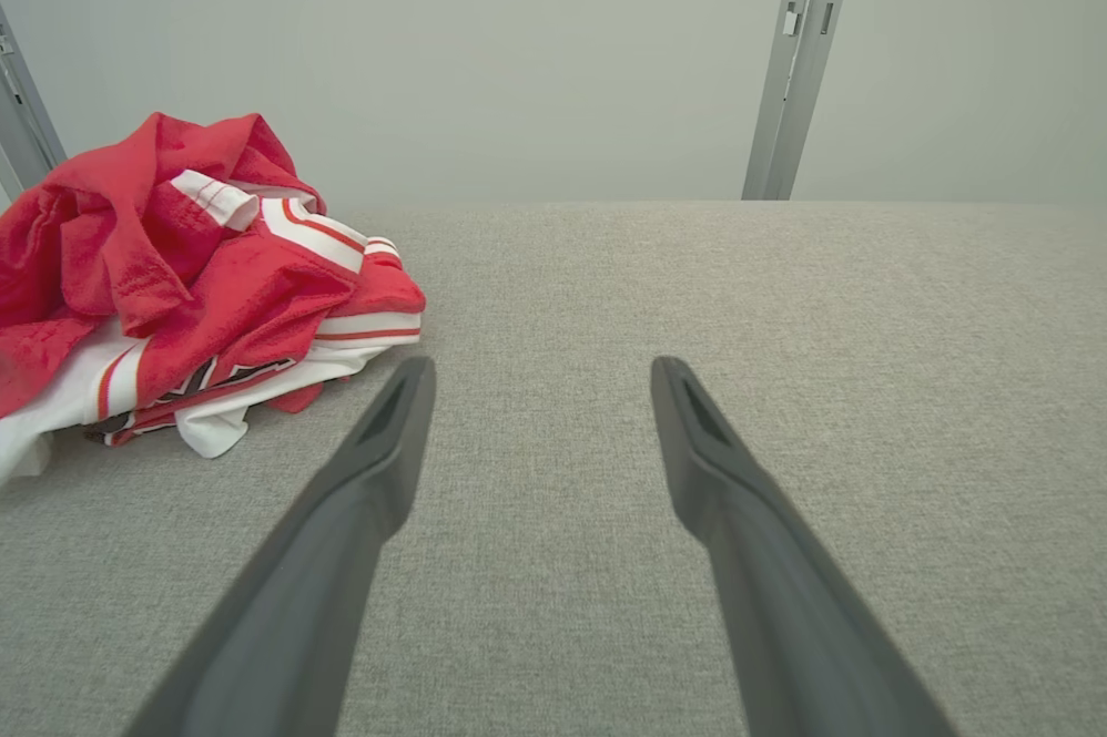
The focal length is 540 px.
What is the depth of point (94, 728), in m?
0.16
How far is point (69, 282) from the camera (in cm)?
23.7
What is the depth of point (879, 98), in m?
0.70
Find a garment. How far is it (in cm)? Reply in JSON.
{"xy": [172, 285], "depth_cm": 22.1}
